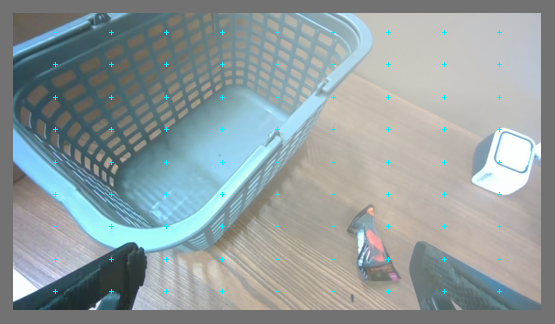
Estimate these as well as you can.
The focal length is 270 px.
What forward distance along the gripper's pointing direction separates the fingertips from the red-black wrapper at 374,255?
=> 11 in.
